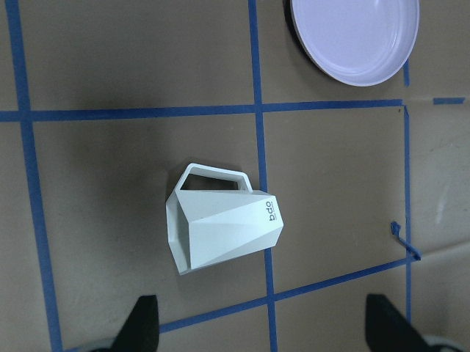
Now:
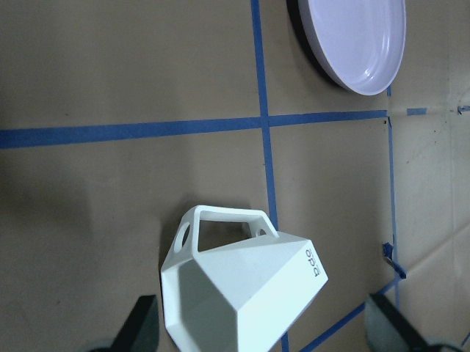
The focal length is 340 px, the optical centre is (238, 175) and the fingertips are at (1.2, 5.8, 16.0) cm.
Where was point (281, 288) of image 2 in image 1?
[233, 220]
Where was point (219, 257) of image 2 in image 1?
[193, 194]
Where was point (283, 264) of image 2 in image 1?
[240, 206]
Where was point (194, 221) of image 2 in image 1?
[185, 172]
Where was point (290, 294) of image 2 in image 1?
[241, 226]
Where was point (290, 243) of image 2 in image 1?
[256, 195]
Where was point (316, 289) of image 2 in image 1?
[268, 229]
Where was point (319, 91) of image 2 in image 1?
[316, 84]
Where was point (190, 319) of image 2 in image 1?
[182, 237]
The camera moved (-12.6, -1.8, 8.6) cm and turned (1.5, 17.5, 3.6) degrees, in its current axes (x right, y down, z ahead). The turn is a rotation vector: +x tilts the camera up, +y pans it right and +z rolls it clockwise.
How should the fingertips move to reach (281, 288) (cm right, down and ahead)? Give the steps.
Match in image 1: (233, 220)
Lens distortion: small
Corrected for the turn = (233, 220) rotated by (-1.5, -17.5, -3.6) degrees = (128, 235)
Parallax in x = 128 - 281 = -153 px
Pixels from centre = 128 - 238 = -110 px
Depth = (focal length * move right - pixels from centre * move ahead) / parallax = (340 * (-12.6) - (-110) * 8.6) / (-153) = (-4284 - (-946)) / (-153) = -3338 / (-153) = 21.8 cm
Right of the camera = (x - centre x) * depth / focal length = (281 - 238) * 21.8 / 340 = 2.8 cm
Down from the camera = (y - centre y) * depth / focal length = (288 - 175) * 21.8 / 340 = 7.2 cm
Offset = (right, down, depth) - fingertips = (2.8, 7.2, 21.8) - (1.2, 5.8, 16.0) = (1.6, 1.4, 5.8) cm
Between the fingers? no
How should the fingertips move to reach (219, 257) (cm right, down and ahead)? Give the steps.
Match in image 1: (193, 194)
Lens distortion: small
Corrected for the turn = (193, 194) rotated by (-1.5, -17.5, -3.6) degrees = (81, 212)
Parallax in x = 81 - 219 = -138 px
Pixels from centre = 81 - 238 = -157 px
Depth = (focal length * move right - pixels from centre * move ahead) / parallax = (340 * (-12.6) - (-157) * 8.6) / (-138) = (-4284 - (-1350.2)) / (-138) = -2933.8 / (-138) = 21.3 cm
Right of the camera = (x - centre x) * depth / focal length = (219 - 238) * 21.3 / 340 = -1.2 cm
Down from the camera = (y - centre y) * depth / focal length = (257 - 175) * 21.3 / 340 = 5.1 cm
Offset = (right, down, depth) - fingertips = (-1.2, 5.1, 21.3) - (1.2, 5.8, 16.0) = (-2.4, -0.7, 5.3) cm
Between the fingers? no
